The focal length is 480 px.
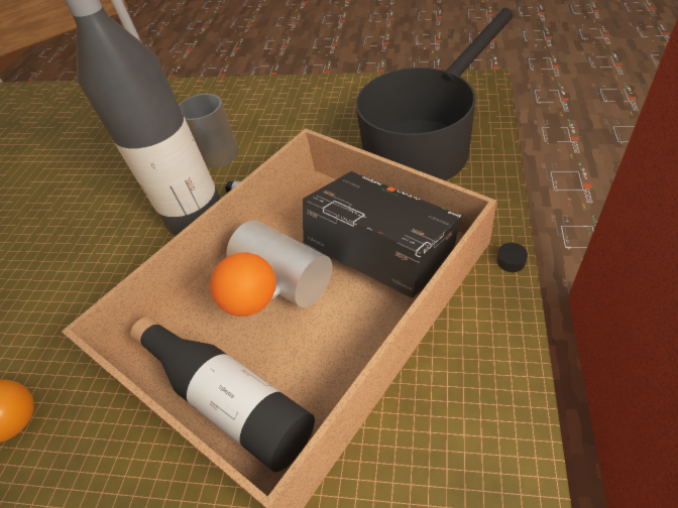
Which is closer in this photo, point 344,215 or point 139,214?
point 344,215

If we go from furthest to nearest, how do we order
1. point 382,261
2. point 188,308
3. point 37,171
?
point 37,171
point 188,308
point 382,261

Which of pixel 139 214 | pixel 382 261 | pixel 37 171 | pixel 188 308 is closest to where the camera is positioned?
pixel 382 261

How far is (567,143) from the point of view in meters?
1.804

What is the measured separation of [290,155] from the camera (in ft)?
2.267

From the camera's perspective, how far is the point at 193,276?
637mm

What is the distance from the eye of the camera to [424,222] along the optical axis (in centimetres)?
55.0

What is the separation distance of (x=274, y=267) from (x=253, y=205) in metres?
0.149

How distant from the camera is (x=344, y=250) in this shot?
0.577m

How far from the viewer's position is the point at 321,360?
0.539 meters

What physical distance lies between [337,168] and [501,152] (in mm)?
254

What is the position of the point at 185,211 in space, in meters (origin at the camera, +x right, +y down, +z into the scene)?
(-0.206, -0.058, 0.664)

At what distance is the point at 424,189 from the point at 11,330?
1.810 ft

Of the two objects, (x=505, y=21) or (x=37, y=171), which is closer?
(x=505, y=21)

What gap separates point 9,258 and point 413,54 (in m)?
2.106

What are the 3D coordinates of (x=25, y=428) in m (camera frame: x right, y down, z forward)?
(-0.336, 0.188, 0.543)

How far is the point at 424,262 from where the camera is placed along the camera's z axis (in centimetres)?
52.5

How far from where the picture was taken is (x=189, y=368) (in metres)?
0.489

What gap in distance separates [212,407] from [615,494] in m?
0.940

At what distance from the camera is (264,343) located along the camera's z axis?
564mm

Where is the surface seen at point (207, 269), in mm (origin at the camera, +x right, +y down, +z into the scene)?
(-173, 20, 650)

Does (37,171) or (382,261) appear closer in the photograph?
(382,261)

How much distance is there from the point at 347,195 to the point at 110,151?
498mm
